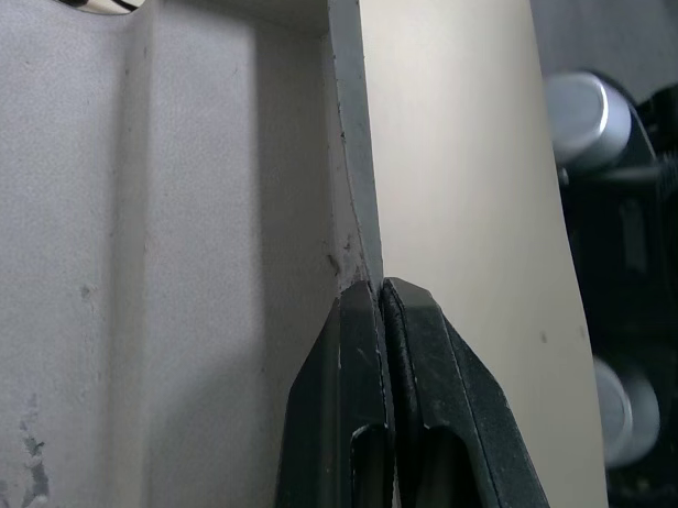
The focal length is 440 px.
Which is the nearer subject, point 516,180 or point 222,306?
point 222,306

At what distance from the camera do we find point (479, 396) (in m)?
0.06

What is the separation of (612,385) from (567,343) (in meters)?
0.17

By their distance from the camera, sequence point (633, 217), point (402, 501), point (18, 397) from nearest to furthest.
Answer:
point (402, 501), point (18, 397), point (633, 217)

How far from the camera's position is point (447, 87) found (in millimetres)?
180

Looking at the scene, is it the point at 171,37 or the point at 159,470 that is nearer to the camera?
the point at 159,470

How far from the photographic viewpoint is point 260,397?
0.12m

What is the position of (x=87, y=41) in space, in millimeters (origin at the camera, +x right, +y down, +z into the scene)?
(-77, -65, 131)

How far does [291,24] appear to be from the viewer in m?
0.15

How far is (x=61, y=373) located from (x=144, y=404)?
22mm

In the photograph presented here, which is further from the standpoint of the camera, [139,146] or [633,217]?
[633,217]

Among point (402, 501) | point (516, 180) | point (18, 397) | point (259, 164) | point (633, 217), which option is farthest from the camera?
point (633, 217)

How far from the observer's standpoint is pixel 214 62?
138mm

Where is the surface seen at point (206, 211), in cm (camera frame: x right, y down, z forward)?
(-3.8, -1.2, 12.6)

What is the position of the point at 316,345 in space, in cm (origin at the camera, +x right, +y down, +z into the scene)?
(-0.4, 1.5, 7.0)

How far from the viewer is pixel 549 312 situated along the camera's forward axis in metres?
0.17

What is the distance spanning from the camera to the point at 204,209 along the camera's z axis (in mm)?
126

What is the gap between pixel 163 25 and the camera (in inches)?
5.38

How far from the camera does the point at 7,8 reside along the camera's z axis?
0.413 ft

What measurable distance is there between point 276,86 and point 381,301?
3.55 inches

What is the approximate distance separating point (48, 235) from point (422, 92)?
13.9cm

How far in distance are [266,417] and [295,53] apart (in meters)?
0.12

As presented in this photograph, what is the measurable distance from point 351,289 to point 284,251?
4.8 cm
